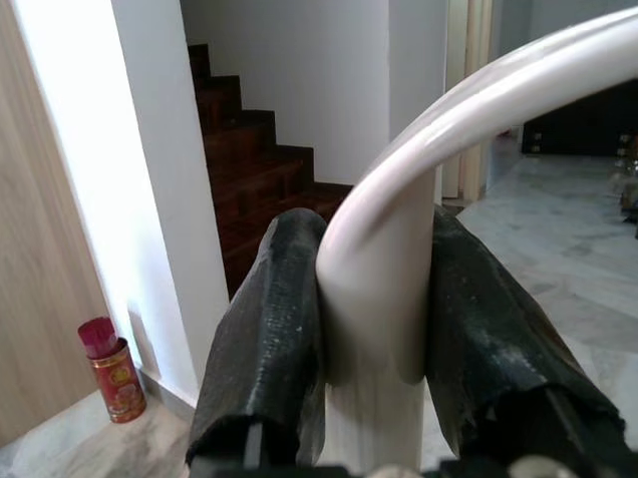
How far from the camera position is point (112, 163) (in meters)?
0.860

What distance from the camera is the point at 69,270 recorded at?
110.6 cm

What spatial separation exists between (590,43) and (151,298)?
3.362ft

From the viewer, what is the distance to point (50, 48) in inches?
33.79

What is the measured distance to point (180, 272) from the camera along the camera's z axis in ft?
2.913

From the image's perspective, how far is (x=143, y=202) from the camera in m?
0.839

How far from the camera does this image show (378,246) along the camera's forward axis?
6.0 centimetres

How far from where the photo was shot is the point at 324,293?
0.220 ft

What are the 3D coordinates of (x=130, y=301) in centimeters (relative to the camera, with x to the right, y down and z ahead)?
(-49.3, 16.2, 106.6)

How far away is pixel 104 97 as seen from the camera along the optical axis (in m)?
0.792

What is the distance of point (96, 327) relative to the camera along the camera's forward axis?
1030 mm

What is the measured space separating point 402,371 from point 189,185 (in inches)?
33.51

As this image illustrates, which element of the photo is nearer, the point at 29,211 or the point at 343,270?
the point at 343,270

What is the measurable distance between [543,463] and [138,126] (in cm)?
83.1

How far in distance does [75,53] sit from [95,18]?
12.5 cm

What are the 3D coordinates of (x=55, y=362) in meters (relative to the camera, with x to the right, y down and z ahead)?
(-0.727, 0.340, 1.126)

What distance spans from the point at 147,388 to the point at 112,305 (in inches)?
10.30

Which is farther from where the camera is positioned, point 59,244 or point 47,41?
point 59,244

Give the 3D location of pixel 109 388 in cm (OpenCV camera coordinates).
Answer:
(-54.1, 38.6, 105.5)

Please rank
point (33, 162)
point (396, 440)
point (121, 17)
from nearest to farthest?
point (396, 440), point (121, 17), point (33, 162)

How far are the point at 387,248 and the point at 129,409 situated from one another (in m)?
1.245

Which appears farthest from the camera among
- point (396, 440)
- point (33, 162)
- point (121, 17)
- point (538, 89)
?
point (33, 162)
